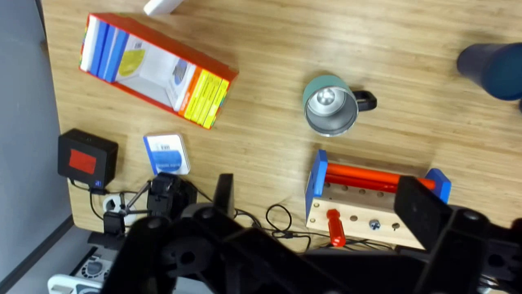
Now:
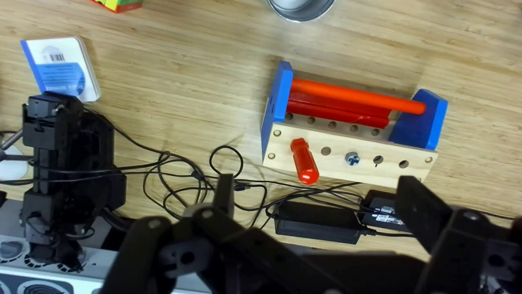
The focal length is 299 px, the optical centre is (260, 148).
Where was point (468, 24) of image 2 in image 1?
[469, 119]
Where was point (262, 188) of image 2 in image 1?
[306, 238]
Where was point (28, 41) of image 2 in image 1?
[148, 137]
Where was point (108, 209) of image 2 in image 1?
hidden
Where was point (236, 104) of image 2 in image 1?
[286, 175]
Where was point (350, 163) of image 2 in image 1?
[373, 228]
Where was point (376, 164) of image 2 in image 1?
[394, 229]
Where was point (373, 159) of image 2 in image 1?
[391, 225]
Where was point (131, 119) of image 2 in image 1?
[210, 184]
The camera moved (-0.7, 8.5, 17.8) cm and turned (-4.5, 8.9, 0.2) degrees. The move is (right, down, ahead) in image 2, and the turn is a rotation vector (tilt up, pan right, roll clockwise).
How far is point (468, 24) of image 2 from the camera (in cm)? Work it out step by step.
In image 1: (469, 119)
Lens distortion: small
With the camera's turn undone = (469, 119) rotated by (4.5, -8.9, -0.2) degrees = (408, 98)
Shift in y = 98 - 24 = 74 px
Pixels from centre = 98 - 148 = -50 px
Depth = (focal length * move down - pixels from centre * move ahead) / shift = (299 * 8.5 - (-50) * 17.8) / 74 = (2541.5 - (-890)) / 74 = 3431.5 / 74 = 46.4 cm
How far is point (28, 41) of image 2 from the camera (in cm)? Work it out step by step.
In image 1: (148, 137)
Lens distortion: small
With the camera's turn undone = (148, 137) rotated by (4.5, -8.9, -0.2) degrees = (90, 112)
Shift in y = 112 - 41 = 71 px
Pixels from centre = 112 - 148 = -36 px
Depth = (focal length * move down - pixels from centre * move ahead) / shift = (299 * 8.5 - (-36) * 17.8) / 71 = (2541.5 - (-640.8)) / 71 = 3182.3 / 71 = 44.8 cm
